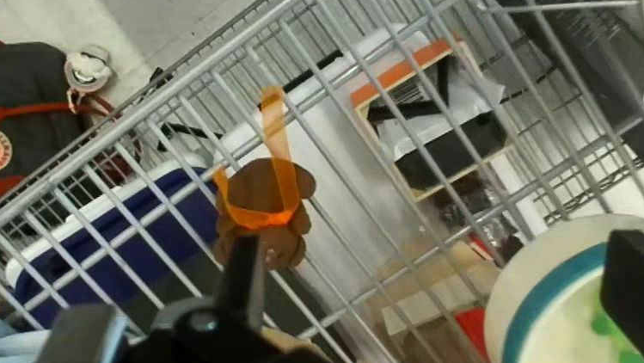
A straight line from the orange ribbon at (263, 218) to the spot at pixel (142, 21) would be 793 millimetres long.
The distance from the camera to the spot at pixel (142, 21) comes out to 991 millimetres.
Looking at the spot at pixel (34, 132) and the orange ribbon at (263, 218), the one further back is the spot at pixel (34, 132).
The spot at pixel (295, 212) has a depth from the camera of 292 millimetres.
Measured point to point, the spot at pixel (239, 210) and the spot at pixel (301, 234) are 32 millimetres apart.
In the real scene, the spot at pixel (34, 132) and the spot at pixel (295, 212) are separated by 739 millimetres, point to point.
When the spot at pixel (9, 132) and the spot at pixel (239, 210) are compared by distance to the camera, the closer is the spot at pixel (239, 210).
